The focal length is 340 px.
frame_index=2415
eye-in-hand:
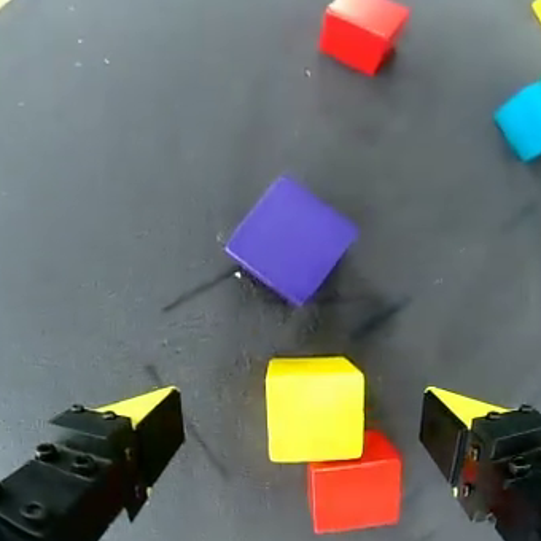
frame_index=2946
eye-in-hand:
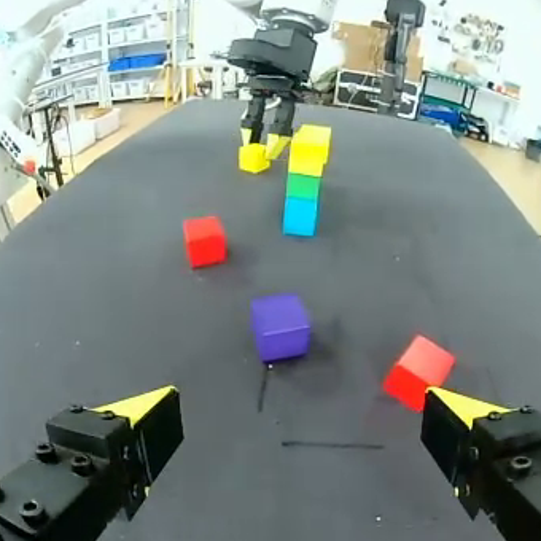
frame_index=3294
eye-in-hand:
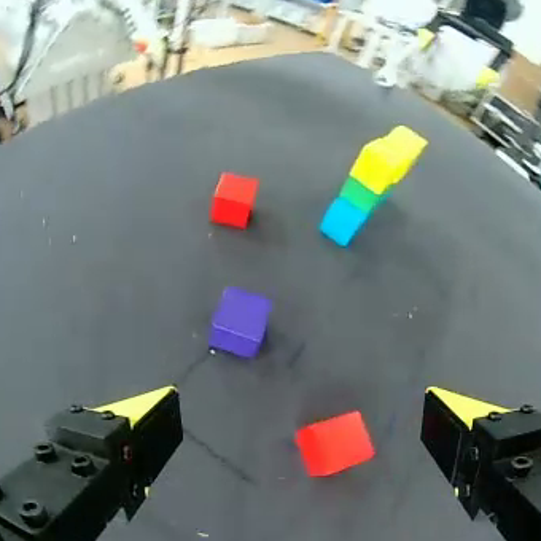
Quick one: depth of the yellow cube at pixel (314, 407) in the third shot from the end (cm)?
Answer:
It's roughly 9.4 cm from the lens.
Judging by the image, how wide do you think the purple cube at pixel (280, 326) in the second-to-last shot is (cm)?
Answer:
That'd be about 3.3 cm.
